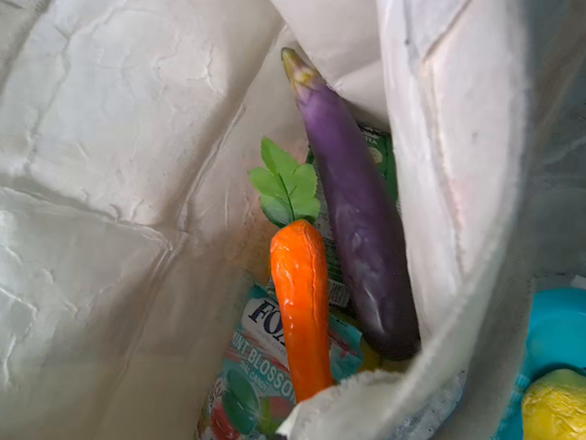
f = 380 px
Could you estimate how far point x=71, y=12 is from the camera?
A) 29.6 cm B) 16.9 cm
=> B
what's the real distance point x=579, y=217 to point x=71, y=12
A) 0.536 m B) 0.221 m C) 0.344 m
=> C
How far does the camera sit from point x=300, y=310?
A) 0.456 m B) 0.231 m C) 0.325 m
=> B
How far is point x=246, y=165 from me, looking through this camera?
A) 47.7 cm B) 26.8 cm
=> B
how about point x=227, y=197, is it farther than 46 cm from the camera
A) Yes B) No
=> B
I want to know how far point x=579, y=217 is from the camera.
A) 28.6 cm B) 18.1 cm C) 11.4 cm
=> A
